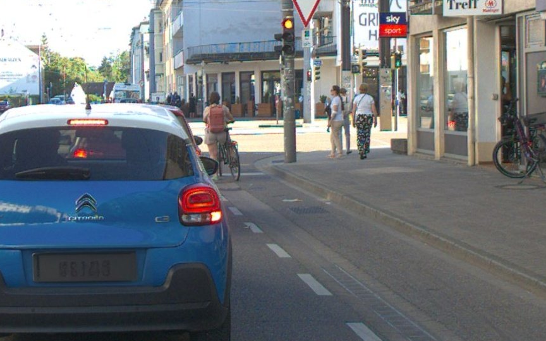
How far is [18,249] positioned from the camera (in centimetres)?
545

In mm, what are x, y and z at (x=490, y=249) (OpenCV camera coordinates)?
(2002, 693, 9710)

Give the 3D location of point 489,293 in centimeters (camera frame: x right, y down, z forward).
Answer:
(169, 91, 826)

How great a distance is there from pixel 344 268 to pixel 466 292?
1.66 m

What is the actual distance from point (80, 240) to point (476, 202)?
8779mm

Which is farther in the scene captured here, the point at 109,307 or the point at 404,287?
the point at 404,287

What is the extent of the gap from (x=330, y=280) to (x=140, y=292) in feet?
12.3

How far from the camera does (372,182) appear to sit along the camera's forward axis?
55.7 feet

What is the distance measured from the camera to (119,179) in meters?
5.60

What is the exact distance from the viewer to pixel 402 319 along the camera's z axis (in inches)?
294

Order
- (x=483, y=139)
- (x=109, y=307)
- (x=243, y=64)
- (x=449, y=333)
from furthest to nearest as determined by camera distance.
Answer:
(x=243, y=64) → (x=483, y=139) → (x=449, y=333) → (x=109, y=307)

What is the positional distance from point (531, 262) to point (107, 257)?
15.4 feet

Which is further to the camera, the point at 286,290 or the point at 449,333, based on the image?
the point at 286,290

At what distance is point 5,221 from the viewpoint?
553cm

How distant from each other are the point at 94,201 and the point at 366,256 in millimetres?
5300

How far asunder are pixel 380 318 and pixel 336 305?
1.76 ft

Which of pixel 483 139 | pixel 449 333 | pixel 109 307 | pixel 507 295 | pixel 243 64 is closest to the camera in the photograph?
pixel 109 307

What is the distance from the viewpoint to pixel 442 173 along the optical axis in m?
17.9

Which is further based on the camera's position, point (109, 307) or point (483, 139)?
point (483, 139)

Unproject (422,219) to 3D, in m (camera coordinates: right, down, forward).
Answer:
(1.71, 0.53, 12.02)

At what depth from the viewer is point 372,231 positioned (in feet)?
39.4

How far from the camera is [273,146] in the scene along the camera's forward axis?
30555 mm

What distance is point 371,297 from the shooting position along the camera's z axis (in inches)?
330
